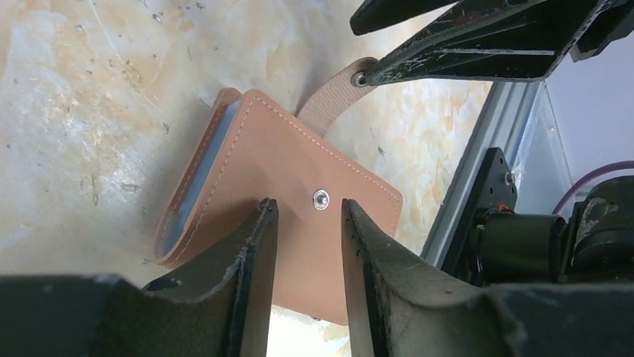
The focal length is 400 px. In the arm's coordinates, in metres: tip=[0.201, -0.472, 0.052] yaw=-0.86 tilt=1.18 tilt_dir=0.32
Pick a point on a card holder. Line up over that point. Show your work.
Card holder: pixel (264, 157)
Going straight down, the gripper lands at: (284, 209)
Offset right in the image: about -0.011 m
Offset up in the image: about 0.020 m
Image right, in the arm's axes = (cos(yaw), sin(yaw)) = (cos(-0.86), sin(-0.86)) = (0.652, -0.758)
Image up, in the arm's axes = (-sin(yaw), cos(yaw)) = (0.758, 0.652)
Move = offset right * image right + offset up * image up = -0.011 * (0.652, -0.758) + 0.020 * (0.758, 0.652) = (0.008, 0.021) m
Target = tip + move = (0.201, -0.472) + (0.008, 0.021) = (0.209, -0.451) m
Length of the move = sqrt(0.008^2 + 0.021^2) = 0.022 m
Lined up before the move (within 0.02 m)? 0.022 >= 0.02, so no
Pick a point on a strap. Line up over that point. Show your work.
Strap: pixel (337, 94)
Going straight down, the gripper lands at: (284, 209)
Offset right in the image: about 0.043 m
Offset up in the image: about 0.061 m
Image right, in the arm's axes = (cos(yaw), sin(yaw)) = (cos(-0.86), sin(-0.86)) = (0.652, -0.758)
Image up, in the arm's axes = (-sin(yaw), cos(yaw)) = (0.758, 0.652)
Move = offset right * image right + offset up * image up = 0.043 * (0.652, -0.758) + 0.061 * (0.758, 0.652) = (0.074, 0.007) m
Target = tip + move = (0.201, -0.472) + (0.074, 0.007) = (0.275, -0.465) m
Length of the move = sqrt(0.074^2 + 0.007^2) = 0.074 m
Lined up before the move (within 0.02 m)? 0.074 >= 0.02, so no
